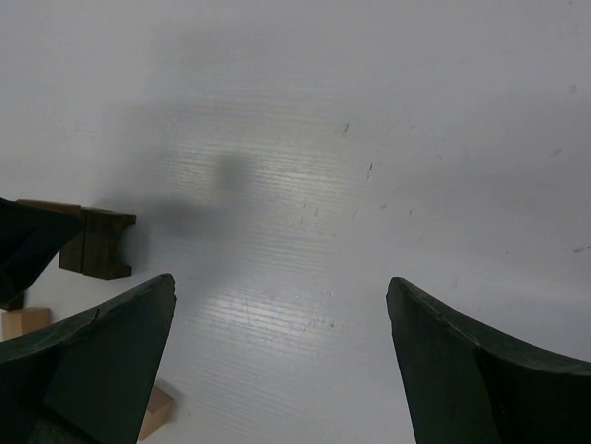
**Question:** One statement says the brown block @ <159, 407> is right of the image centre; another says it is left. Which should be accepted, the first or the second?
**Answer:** The second

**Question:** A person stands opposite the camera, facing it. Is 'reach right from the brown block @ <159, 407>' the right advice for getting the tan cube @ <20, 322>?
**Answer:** Yes

